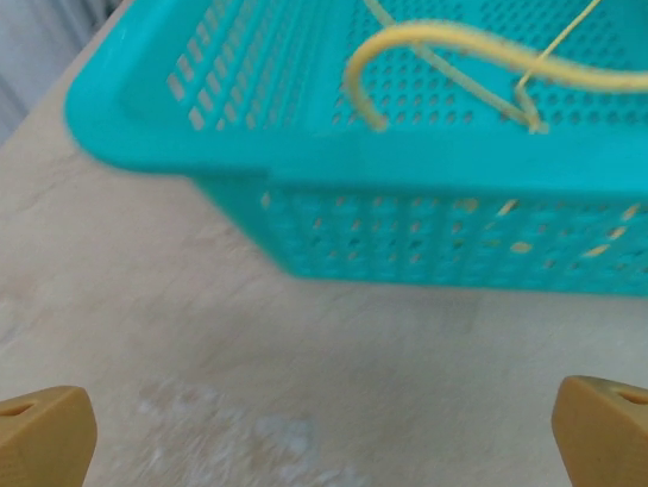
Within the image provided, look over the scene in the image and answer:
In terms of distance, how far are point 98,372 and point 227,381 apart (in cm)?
5.5

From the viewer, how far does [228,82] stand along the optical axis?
0.179 m

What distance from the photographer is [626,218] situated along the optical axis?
122 mm

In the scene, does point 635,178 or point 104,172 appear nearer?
point 635,178

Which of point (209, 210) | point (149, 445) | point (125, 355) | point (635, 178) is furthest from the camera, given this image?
point (209, 210)

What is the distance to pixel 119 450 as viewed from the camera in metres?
0.167

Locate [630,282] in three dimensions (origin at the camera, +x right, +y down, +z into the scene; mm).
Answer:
(109, 14, 165)

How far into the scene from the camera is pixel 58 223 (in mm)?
241

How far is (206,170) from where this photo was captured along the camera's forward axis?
3.91 inches

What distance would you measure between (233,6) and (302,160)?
131 mm

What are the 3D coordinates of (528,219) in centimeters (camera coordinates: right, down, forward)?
(5.6, -0.7, 12.8)

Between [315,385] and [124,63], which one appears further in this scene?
[315,385]

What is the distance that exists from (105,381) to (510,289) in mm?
167

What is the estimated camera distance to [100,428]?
0.172 meters

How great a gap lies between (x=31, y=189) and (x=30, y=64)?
0.624 ft

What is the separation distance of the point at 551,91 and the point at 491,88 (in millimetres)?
31

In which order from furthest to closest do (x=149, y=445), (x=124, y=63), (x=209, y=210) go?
(x=209, y=210), (x=149, y=445), (x=124, y=63)

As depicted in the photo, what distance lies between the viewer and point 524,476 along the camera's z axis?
0.489 ft

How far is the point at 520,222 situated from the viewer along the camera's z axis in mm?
130

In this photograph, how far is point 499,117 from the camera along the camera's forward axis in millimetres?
246

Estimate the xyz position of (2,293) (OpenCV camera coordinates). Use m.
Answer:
(-0.153, 0.024, 0.216)

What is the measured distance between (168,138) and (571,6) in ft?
1.026

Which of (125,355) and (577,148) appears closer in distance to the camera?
(577,148)
